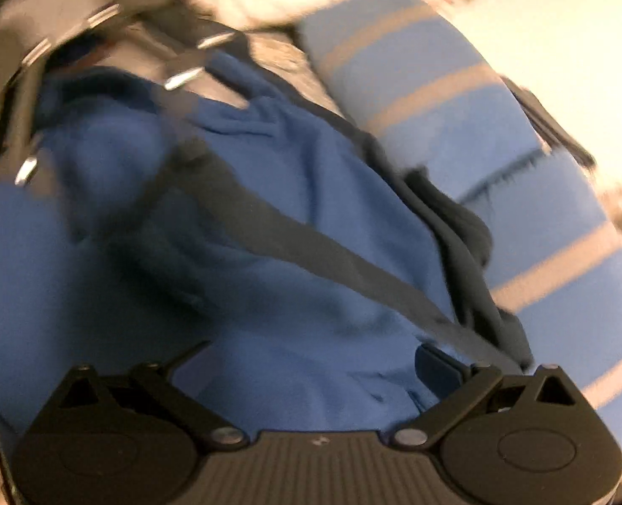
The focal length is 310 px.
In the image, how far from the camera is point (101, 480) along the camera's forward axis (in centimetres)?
3.5

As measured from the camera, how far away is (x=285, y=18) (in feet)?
1.951

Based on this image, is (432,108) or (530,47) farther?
(530,47)

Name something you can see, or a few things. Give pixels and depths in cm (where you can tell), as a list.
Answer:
- blue fleece garment [303, 238]
- blue striped pillow [468, 124]: 49.0 cm
- grey band [320, 255]

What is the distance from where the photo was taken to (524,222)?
41.9 centimetres

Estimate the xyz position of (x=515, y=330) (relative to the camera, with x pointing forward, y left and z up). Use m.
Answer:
(0.351, -0.277, -0.103)

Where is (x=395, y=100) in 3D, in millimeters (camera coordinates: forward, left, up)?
(553, -163, 302)

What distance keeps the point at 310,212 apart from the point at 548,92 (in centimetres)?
84.0

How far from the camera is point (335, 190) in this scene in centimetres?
35.2

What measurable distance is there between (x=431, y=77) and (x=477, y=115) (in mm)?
121

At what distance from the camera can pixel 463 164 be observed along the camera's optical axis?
49.2cm

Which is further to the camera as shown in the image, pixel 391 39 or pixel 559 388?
pixel 391 39

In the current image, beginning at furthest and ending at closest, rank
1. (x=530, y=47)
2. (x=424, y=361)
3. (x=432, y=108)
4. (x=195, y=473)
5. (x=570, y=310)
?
(x=530, y=47) → (x=432, y=108) → (x=570, y=310) → (x=424, y=361) → (x=195, y=473)

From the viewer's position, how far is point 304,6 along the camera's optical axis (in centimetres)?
57.9

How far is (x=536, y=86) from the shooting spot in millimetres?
636

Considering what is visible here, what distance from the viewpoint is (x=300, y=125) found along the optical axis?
14.30 inches

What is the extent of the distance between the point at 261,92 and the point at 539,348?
0.550 metres

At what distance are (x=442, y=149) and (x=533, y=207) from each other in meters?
0.192
